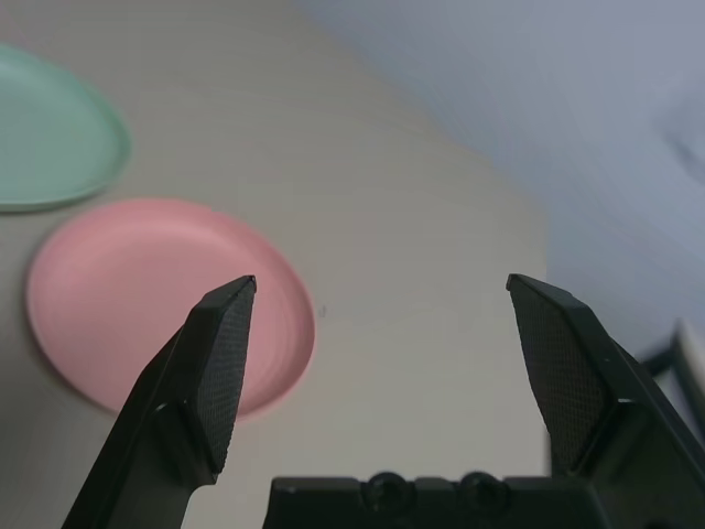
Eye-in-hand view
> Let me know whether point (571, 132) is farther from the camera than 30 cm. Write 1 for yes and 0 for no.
1
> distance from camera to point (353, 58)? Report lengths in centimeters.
Roughly 87.5 cm.
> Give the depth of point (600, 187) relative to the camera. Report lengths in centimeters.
Roughly 77.9 cm.
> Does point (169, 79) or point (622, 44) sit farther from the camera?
Point (622, 44).
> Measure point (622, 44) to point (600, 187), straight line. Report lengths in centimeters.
Roughly 23.4 cm.
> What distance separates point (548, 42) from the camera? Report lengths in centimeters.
Roughly 71.2 cm.
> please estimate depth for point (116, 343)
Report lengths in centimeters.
Roughly 26.7 cm.
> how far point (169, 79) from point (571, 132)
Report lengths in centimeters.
Roughly 65.6 cm.
